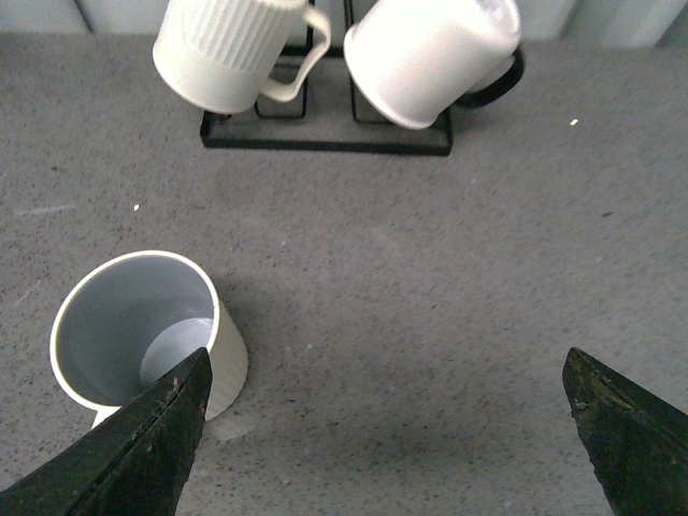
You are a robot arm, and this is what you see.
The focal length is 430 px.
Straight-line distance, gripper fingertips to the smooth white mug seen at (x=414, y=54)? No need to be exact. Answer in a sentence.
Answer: The separation between the fingertips and the smooth white mug seen at (x=414, y=54) measures 23 centimetres.
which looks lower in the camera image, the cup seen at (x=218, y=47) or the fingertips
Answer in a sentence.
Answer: The fingertips are lower in the camera image.
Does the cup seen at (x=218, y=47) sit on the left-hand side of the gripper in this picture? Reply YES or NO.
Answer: YES
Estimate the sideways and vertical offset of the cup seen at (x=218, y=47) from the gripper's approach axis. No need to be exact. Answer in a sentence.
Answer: The in-plane displacement from the gripper axis to the cup seen at (x=218, y=47) amounts to 9 centimetres left and 5 centimetres up.
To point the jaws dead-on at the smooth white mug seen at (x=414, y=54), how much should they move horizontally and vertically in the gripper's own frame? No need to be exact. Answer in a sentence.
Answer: The alignment correction needed for the smooth white mug seen at (x=414, y=54) in the gripper's frame is 4 centimetres right and 5 centimetres up.
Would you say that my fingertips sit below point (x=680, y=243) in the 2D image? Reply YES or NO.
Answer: YES.
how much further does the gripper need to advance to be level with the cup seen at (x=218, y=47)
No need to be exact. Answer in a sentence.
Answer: In the gripper's forward direction, the gap from the tips to the cup seen at (x=218, y=47) measures 23 centimetres.
